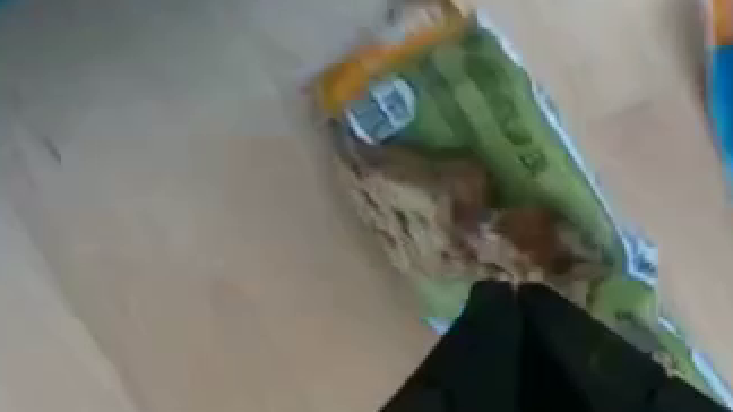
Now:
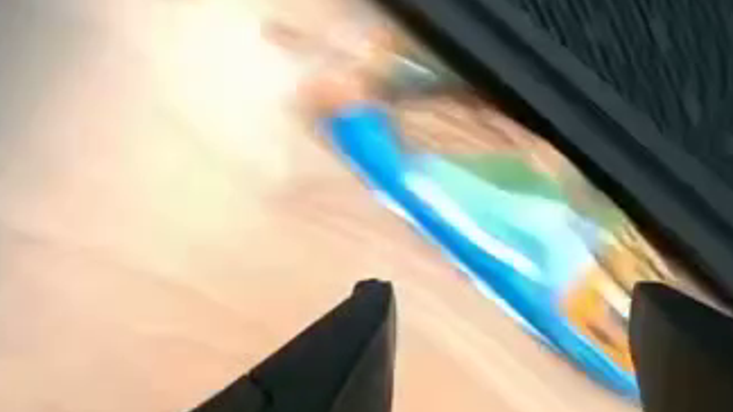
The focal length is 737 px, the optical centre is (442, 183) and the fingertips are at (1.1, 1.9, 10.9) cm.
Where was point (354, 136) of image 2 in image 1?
out of view
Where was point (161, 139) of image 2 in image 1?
[498, 11]
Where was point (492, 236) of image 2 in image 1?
out of view
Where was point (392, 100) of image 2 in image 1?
out of view
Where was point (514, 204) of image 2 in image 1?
out of view
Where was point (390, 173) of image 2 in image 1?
out of view
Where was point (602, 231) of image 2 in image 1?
out of view
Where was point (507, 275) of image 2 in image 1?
out of view
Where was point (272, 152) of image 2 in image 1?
[620, 58]
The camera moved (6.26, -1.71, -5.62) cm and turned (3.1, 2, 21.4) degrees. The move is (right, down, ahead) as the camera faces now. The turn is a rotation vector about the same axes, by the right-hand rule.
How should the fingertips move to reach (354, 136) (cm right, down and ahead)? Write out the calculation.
In image 1: out of view, so can't triangulate
Depth ≈ 18.6 cm
Right of the camera = (x - centre x) · depth / focal length = (354 - 442) · 18.6 / 737 = -2.2 cm
Down from the camera = (y - centre y) · depth / focal length = (136 - 183) · 18.6 / 737 = -1.2 cm
From the fingertips = (right, down, depth) - fingertips = (-2.2, -1.2, 18.6) - (1.1, 1.9, 10.9) = (-3.3, -3.1, 7.7) cm
Between the fingers? no
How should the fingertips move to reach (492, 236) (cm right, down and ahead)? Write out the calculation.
In image 1: out of view, so can't triangulate
Depth ≈ 18.9 cm
Right of the camera = (x - centre x) · depth / focal length = (492 - 442) · 18.9 / 737 = 1.3 cm
Down from the camera = (y - centre y) · depth / focal length = (236 - 183) · 18.9 / 737 = 1.4 cm
From the fingertips = (right, down, depth) - fingertips = (1.3, 1.4, 18.9) - (1.1, 1.9, 10.9) = (0.2, -0.5, 8.0) cm
Between the fingers? no
